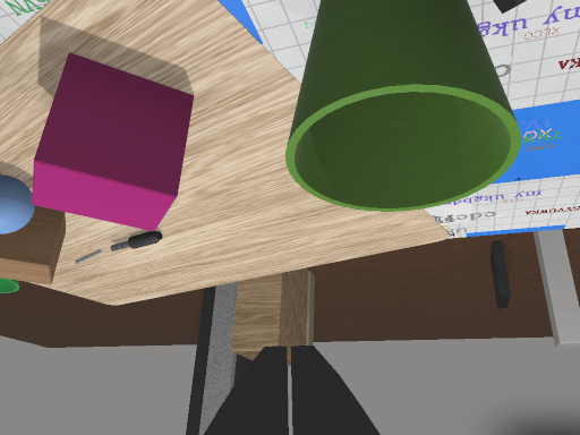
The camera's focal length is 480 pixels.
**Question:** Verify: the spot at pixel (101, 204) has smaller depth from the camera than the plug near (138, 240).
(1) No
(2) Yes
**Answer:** 2

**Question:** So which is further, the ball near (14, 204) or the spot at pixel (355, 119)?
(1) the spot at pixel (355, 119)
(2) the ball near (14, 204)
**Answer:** 2

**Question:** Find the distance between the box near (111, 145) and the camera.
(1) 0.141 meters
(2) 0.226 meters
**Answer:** 2

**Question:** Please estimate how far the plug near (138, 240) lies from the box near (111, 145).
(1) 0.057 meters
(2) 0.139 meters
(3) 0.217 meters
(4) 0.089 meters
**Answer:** 3

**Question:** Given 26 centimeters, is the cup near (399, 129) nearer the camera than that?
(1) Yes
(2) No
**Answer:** 1

